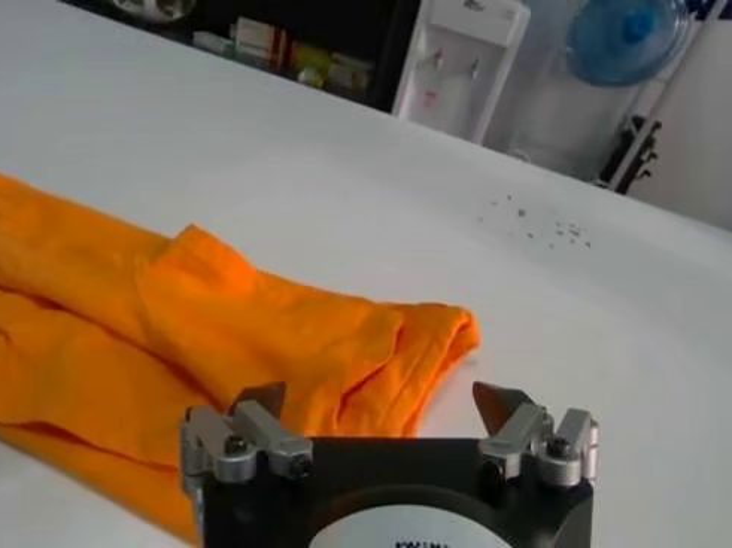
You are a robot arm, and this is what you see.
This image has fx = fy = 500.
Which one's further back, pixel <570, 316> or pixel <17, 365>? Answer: pixel <570, 316>
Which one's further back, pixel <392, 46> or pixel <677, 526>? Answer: pixel <392, 46>
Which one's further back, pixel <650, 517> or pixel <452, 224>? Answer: pixel <452, 224>
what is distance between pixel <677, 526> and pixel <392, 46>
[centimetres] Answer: 157.2
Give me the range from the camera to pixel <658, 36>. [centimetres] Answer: 119.9
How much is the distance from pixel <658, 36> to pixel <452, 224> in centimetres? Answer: 110.8
